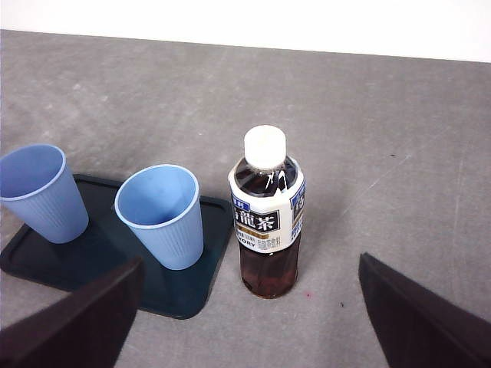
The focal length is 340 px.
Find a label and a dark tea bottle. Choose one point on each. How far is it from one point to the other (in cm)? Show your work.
Label: pixel (268, 221), depth: about 27.3 cm
Dark tea bottle: pixel (266, 180), depth: about 25.7 cm
Difference in the image plane: about 3.3 cm
Depth difference = 27.3 - 25.7 = 1.6 cm
Straight-line distance = sqrt(difference in the image plane^2 + depth difference^2) = sqrt(3.3^2 + 1.6^2) = 3.7 cm
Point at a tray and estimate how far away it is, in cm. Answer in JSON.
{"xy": [176, 294], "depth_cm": 38.2}
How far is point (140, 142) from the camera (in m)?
0.551
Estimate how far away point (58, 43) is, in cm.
77.1
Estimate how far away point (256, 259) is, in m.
0.320
